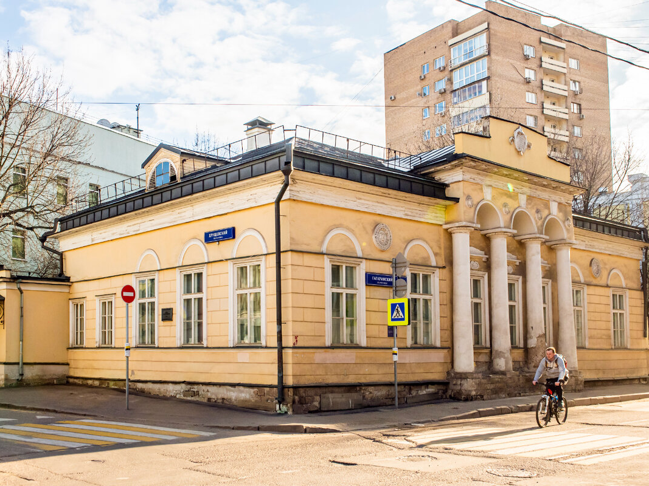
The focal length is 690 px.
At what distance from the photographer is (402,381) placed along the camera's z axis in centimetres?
1786

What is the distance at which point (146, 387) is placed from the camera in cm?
1969

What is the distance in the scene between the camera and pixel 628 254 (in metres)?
27.8

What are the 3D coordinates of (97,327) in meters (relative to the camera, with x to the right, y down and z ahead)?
(-7.27, 2.72, 22.23)

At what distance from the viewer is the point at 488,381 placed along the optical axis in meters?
19.1

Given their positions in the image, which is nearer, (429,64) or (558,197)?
(558,197)

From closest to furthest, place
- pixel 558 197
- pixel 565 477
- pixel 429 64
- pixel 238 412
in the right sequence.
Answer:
1. pixel 565 477
2. pixel 238 412
3. pixel 558 197
4. pixel 429 64

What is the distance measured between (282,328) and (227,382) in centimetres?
236

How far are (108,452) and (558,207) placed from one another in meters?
17.3

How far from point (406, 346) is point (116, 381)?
9.07 meters

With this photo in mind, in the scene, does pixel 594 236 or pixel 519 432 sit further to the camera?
pixel 594 236

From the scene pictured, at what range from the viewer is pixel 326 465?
30.2ft

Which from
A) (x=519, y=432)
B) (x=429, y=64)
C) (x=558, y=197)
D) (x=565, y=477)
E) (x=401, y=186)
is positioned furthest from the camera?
(x=429, y=64)

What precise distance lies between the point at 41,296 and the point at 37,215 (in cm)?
658

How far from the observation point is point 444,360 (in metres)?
19.1

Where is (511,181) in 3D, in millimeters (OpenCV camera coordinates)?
(5672, -1856, 21039)

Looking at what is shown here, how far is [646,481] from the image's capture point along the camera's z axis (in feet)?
25.6

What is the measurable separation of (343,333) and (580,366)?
1151 centimetres

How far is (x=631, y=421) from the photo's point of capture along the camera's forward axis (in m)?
14.0

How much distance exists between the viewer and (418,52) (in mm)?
64051

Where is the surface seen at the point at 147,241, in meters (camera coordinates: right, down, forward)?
(-5.18, -0.04, 20.27)

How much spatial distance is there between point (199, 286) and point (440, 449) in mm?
9632

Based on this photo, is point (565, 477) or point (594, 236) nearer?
point (565, 477)
